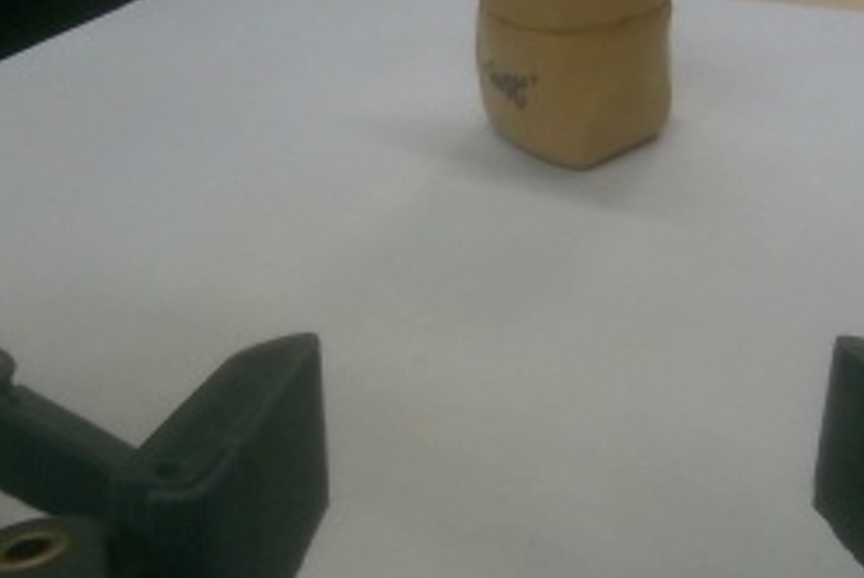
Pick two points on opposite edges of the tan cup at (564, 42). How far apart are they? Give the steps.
Physical span: about 7.5 cm
Opposite edges: (476, 45), (665, 39)
Span in the image = sqrt((665 - 476)^2 + (45 - 39)^2) = 189 px
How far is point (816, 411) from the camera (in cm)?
20.7
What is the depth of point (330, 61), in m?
0.428
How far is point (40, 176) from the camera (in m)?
0.364
